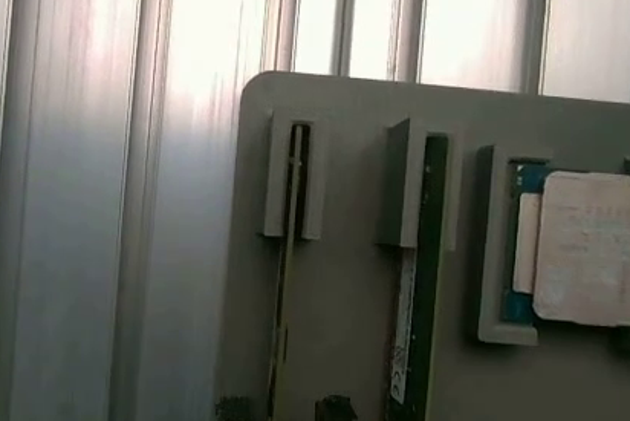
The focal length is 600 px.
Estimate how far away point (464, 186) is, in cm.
18.2
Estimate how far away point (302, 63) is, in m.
0.19
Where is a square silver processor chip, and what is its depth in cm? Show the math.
Position in the image: (607, 225)
Endpoints: (596, 324), (613, 175)
Size in pixels = √((613 − 596)² + (324 − 175)²) = 150 px
True size ≈ 4.3 cm
Distance from the camera = focal length × true size ÷ size in pixels = 600 × 4.3 ÷ 150 = 17.2 cm
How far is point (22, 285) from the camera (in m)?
0.18
